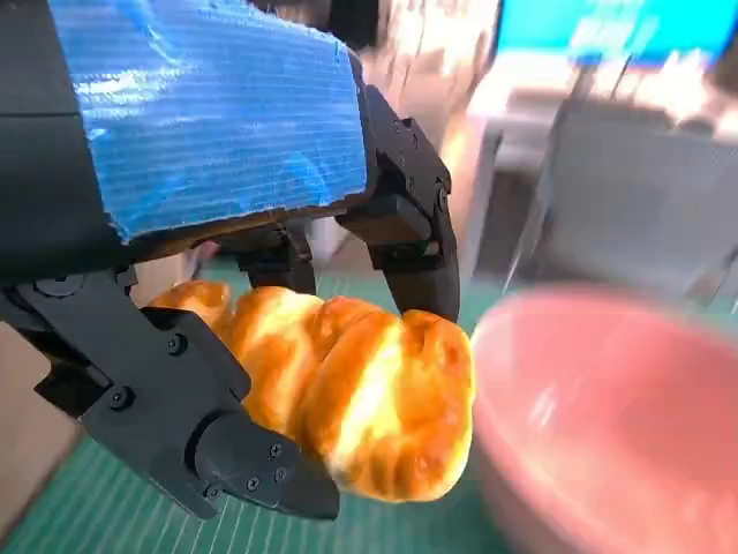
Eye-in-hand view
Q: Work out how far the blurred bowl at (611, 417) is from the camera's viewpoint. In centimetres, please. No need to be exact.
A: 32 cm.
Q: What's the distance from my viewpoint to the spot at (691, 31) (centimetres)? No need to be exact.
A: 115 cm.
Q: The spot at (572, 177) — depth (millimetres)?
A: 1038 mm.
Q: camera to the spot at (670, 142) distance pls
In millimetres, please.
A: 911 mm.
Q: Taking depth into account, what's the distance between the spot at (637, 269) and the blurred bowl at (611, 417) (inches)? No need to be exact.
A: 35 in.
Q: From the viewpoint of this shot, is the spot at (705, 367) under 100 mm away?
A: No.
